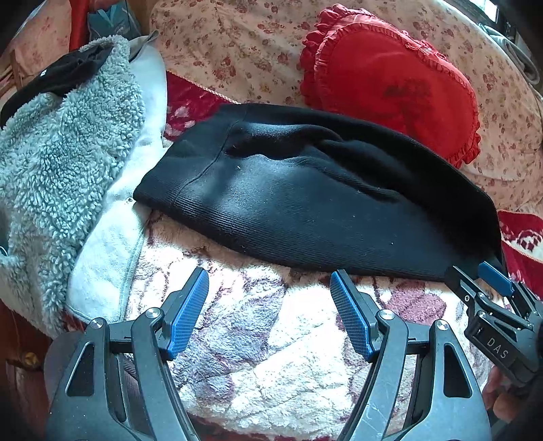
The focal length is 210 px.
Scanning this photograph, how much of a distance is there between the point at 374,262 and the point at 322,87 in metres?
0.31

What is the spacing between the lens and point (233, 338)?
0.479ft

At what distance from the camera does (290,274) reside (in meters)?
0.18

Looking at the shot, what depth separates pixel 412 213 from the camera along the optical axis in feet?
0.74

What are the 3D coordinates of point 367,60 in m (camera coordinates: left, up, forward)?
(-0.167, 0.277, 0.247)

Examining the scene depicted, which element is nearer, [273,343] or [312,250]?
[273,343]

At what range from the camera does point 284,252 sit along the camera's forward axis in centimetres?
17.4

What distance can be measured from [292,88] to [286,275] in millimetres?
412

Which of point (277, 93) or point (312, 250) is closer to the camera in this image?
point (312, 250)

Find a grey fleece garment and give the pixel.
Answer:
[57, 152]

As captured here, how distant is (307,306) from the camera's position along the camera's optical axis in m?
0.17

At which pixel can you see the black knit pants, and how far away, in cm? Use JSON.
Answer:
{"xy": [305, 196], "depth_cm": 21.2}

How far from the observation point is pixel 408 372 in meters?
0.13

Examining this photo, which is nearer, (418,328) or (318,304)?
(418,328)

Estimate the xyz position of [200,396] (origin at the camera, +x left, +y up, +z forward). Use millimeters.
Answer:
(58, -147, 126)

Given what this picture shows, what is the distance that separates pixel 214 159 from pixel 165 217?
0.09 metres

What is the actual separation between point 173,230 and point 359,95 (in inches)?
14.01

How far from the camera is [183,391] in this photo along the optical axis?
129 millimetres

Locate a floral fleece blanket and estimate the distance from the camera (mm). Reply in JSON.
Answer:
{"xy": [257, 339], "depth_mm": 147}

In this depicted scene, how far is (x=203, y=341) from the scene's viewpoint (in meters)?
0.14
